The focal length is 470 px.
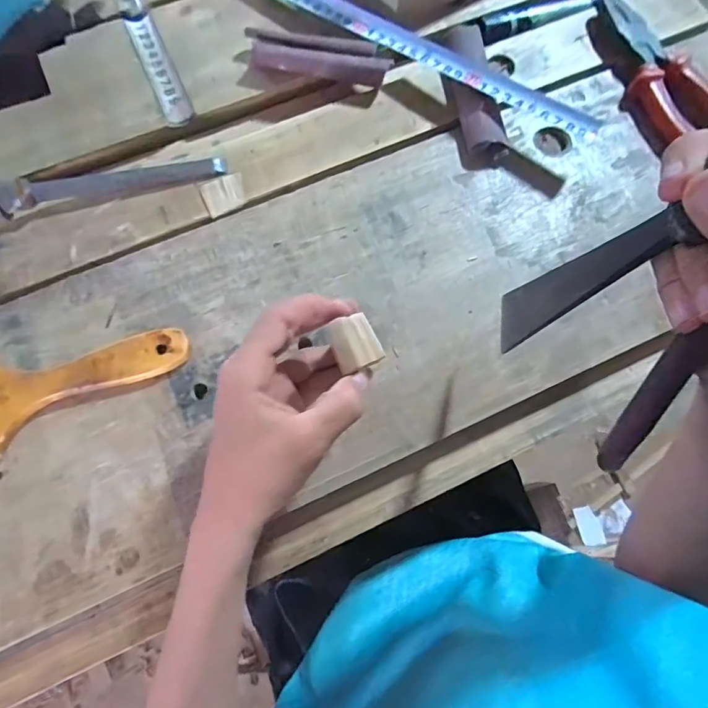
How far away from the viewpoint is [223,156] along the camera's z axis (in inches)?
13.79

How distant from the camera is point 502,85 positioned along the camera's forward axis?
0.35 meters

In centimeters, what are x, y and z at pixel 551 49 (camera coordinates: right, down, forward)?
(15.9, -24.5, 38.2)

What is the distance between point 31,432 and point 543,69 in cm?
45.2

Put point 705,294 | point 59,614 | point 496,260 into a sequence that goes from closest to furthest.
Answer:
point 705,294, point 59,614, point 496,260

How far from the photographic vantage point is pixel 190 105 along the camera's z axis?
363mm

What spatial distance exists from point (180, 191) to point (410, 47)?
20.4 cm

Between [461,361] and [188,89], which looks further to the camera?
[188,89]

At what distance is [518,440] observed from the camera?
1.045 feet

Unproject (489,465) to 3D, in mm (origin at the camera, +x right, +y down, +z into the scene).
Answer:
(90, 74, 313)

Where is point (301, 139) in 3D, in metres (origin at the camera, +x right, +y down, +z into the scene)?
(-0.040, -0.161, 0.357)

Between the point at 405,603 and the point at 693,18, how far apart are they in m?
0.52

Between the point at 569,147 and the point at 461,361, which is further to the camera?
the point at 569,147

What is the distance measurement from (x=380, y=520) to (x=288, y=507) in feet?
0.20

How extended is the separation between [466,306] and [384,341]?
6.2cm

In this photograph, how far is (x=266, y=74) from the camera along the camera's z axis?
1.193 ft

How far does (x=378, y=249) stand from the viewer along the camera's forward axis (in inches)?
13.14

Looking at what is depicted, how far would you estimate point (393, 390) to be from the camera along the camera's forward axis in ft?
1.01

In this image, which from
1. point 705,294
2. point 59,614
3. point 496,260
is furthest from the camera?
point 496,260

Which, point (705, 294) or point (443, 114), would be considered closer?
point (705, 294)

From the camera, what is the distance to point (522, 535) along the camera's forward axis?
1.204ft

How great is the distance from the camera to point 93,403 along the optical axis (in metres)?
0.30

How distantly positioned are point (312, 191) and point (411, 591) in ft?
0.98
